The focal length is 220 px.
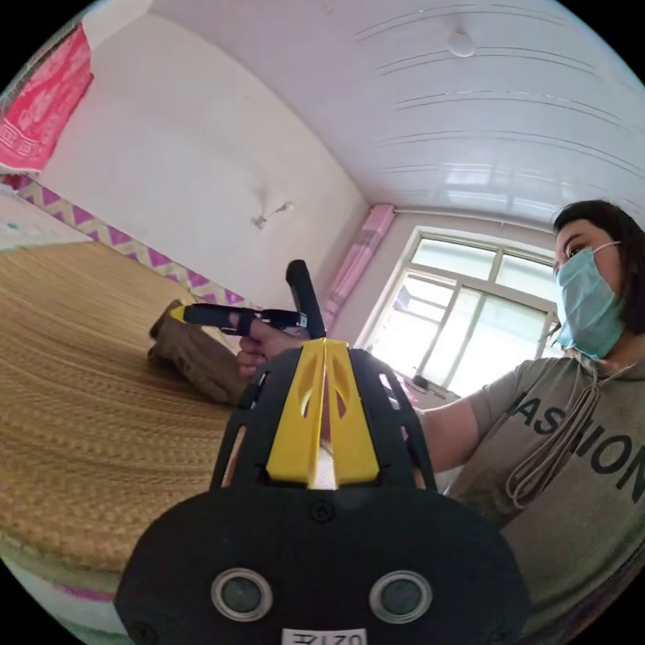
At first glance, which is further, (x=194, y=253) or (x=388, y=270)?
(x=388, y=270)

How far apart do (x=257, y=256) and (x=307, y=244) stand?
696 mm

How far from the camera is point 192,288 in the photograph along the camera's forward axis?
2.08 metres

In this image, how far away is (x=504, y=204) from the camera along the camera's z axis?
186.5 cm

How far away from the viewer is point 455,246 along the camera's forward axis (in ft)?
8.39

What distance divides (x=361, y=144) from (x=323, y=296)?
207.8 centimetres

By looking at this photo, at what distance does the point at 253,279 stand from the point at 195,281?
66.6 centimetres

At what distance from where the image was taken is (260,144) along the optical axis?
1.99 metres

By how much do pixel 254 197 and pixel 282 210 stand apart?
34.8cm

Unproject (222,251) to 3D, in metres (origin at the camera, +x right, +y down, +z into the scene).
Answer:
(-1.048, -0.754, 2.181)

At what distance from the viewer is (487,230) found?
7.187ft

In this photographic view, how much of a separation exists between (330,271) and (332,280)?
148mm

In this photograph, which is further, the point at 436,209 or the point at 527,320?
the point at 436,209

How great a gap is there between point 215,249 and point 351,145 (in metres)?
2.05

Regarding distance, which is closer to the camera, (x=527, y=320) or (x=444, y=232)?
(x=527, y=320)

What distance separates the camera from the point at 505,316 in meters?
1.90

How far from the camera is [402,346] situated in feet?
8.17

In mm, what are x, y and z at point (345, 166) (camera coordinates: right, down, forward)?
(303, -2172, 2713)

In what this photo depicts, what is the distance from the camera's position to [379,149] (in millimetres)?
2178

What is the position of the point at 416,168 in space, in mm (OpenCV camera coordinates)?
(1096, -1853, 2187)

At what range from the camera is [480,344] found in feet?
6.45
